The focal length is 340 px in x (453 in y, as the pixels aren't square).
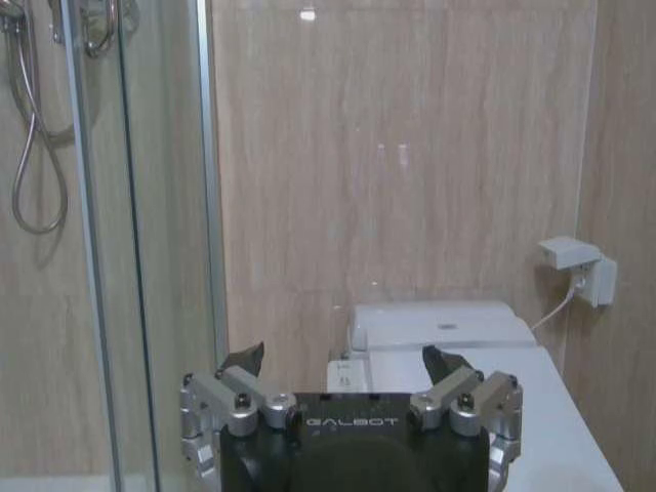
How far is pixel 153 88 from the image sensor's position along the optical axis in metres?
0.705

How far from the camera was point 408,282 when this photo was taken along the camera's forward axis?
1.035m

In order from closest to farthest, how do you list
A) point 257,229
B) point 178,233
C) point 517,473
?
point 517,473 < point 178,233 < point 257,229

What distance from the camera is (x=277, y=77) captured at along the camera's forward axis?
93.6cm

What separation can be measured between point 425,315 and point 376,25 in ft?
1.980

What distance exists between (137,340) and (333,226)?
56.0 cm

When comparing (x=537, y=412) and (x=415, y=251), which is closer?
(x=537, y=412)

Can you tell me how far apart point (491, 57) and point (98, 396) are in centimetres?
141.0

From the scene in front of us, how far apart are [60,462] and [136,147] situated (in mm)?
915

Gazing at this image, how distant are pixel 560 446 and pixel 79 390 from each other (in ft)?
4.178

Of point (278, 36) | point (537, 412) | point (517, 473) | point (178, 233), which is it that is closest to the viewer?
point (517, 473)

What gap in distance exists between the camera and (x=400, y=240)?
101.7 centimetres

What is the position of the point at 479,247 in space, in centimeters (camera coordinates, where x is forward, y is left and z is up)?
(102.5, -45.9, 0.1)

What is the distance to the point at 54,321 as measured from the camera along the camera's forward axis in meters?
1.008

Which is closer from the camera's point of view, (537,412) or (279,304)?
(537,412)

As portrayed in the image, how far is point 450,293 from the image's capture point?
1.045 metres

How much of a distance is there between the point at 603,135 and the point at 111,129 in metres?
1.198

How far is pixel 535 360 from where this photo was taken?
2.269 ft

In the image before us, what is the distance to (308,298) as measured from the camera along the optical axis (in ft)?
3.375

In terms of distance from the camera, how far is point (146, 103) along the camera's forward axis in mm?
666

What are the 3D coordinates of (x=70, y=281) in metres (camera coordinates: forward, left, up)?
(0.997, 0.782, -0.076)

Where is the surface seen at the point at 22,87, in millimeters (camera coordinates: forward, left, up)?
(915, 845, 329)

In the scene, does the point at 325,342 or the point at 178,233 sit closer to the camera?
the point at 178,233
